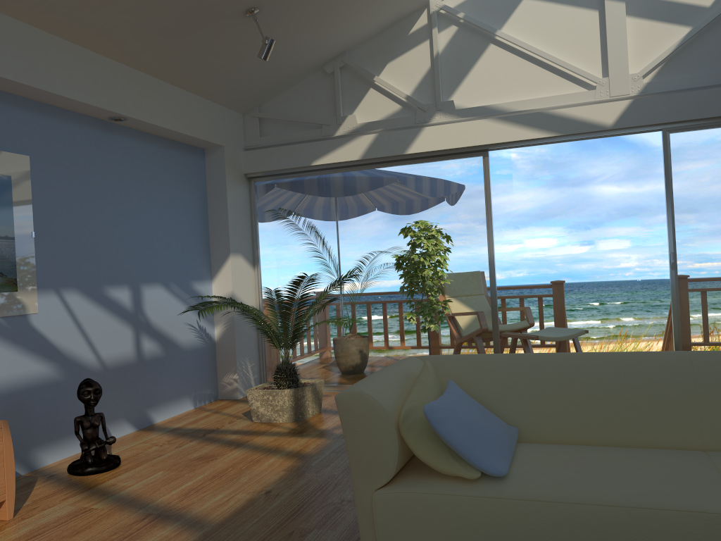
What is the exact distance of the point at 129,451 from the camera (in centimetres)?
393

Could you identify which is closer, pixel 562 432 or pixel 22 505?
pixel 562 432

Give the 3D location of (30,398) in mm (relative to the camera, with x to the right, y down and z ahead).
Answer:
(-1926, 746, 3646)

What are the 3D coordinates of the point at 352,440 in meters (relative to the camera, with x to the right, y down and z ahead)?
(-0.03, 0.58, 2.14)

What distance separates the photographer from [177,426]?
454 centimetres

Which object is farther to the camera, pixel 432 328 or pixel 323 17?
pixel 323 17

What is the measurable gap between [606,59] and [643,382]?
318cm

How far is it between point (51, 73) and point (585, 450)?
11.4ft

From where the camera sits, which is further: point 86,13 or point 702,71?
point 702,71

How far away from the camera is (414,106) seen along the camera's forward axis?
5253mm

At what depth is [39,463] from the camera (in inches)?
145

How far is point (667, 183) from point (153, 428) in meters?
4.15

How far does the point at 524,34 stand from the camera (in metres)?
4.94

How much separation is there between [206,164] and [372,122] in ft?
4.90

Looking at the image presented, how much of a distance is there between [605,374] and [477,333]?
2639 millimetres

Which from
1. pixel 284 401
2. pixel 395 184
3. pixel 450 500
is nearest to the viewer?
pixel 450 500

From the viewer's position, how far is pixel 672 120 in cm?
450

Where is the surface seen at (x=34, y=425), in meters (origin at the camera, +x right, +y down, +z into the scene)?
(-1.91, 0.91, 3.67)

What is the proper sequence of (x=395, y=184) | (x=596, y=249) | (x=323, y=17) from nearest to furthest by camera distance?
(x=323, y=17) < (x=395, y=184) < (x=596, y=249)

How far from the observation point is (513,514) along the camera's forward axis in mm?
1915

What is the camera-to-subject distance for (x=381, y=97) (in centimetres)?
535

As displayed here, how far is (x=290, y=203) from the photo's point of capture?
18.6 ft

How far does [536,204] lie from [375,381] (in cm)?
958
